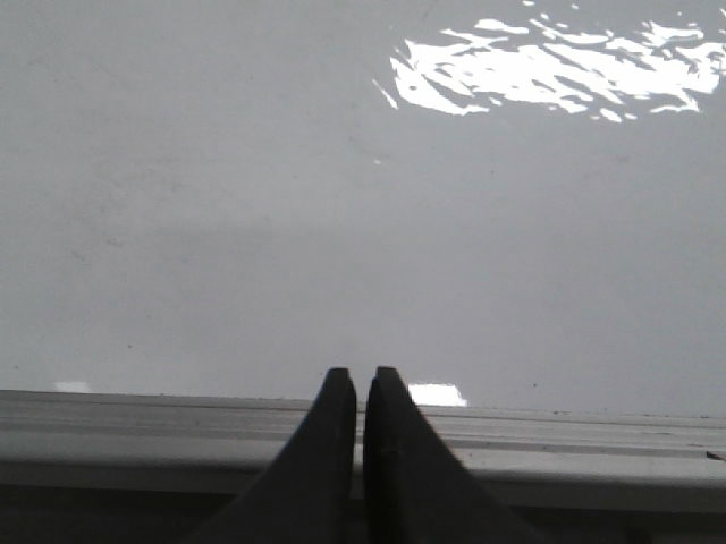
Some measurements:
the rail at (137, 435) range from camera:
6.4 inches.
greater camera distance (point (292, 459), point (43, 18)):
Point (43, 18).
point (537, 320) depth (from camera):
6.8 inches.
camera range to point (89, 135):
7.4 inches.
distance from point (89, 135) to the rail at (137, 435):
3.9 inches.
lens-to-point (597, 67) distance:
7.3 inches.
